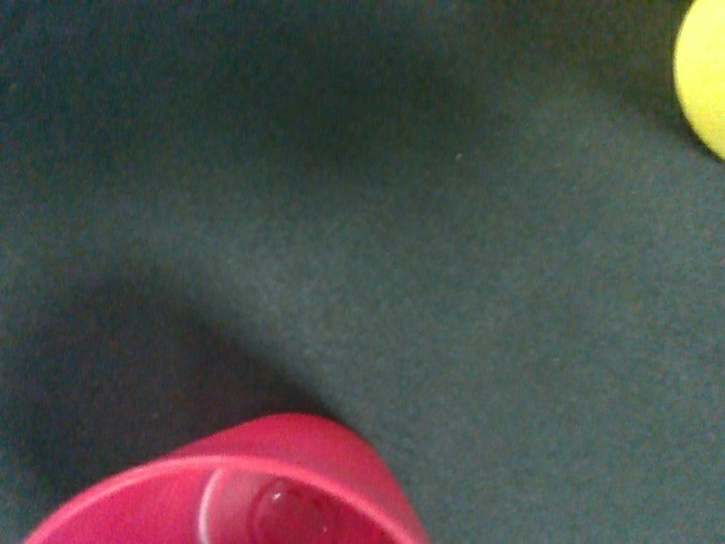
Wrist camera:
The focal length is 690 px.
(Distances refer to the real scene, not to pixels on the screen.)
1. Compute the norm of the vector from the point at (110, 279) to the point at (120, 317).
around 0.011 metres
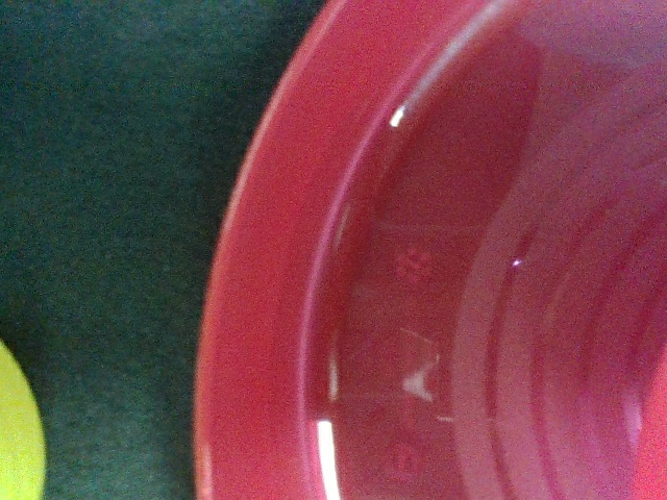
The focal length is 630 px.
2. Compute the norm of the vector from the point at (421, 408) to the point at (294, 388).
around 0.020 metres
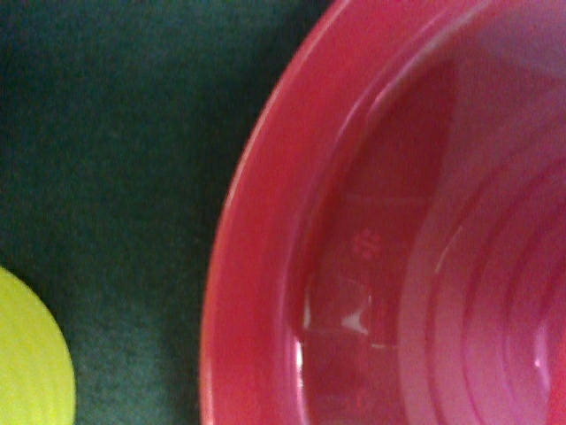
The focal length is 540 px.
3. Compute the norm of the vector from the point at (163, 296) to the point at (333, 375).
around 0.038 metres
